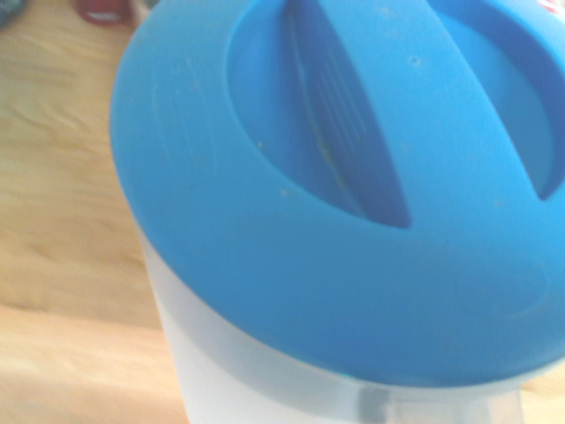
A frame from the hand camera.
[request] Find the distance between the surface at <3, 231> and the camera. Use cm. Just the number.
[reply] 52
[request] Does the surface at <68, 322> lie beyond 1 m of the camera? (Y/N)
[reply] N
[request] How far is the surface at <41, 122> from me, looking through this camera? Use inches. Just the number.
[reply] 23
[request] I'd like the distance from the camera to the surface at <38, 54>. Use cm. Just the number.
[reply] 62
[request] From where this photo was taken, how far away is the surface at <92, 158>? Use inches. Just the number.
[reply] 22
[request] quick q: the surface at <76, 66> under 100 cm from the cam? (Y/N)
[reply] Y
